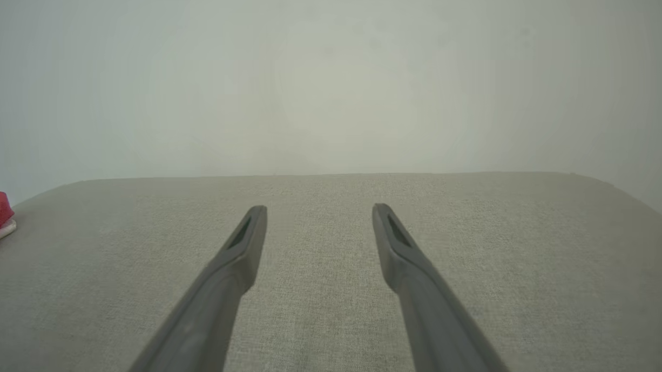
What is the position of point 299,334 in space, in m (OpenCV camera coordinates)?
(-0.024, 0.112, 0.192)

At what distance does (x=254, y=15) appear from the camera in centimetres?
54.0

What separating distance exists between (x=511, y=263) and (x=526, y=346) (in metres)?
0.08

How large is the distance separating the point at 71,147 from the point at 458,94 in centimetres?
101.3

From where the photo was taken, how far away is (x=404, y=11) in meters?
0.50

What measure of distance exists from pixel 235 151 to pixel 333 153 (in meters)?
0.25

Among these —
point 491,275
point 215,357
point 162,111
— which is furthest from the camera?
point 162,111

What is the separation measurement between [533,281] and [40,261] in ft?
1.67

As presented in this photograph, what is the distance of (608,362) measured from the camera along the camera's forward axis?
157mm

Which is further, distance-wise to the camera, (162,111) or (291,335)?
(162,111)

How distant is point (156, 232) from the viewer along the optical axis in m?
0.32

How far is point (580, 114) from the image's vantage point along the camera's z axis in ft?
1.71

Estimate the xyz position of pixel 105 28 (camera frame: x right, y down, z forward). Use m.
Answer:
(-0.501, -0.352, 0.588)

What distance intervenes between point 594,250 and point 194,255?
40.5 cm

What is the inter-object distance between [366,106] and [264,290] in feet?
1.51

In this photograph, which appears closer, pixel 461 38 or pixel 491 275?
pixel 491 275

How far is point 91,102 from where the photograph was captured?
2.187ft

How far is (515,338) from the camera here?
17.7 cm

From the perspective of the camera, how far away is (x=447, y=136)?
0.58m

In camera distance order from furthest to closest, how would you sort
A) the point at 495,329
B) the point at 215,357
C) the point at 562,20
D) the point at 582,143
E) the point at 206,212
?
the point at 582,143, the point at 562,20, the point at 206,212, the point at 495,329, the point at 215,357

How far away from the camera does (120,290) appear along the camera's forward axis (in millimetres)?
238

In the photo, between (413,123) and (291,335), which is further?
(413,123)

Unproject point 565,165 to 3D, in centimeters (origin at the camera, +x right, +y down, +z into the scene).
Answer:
(50.6, -4.5, 56.5)
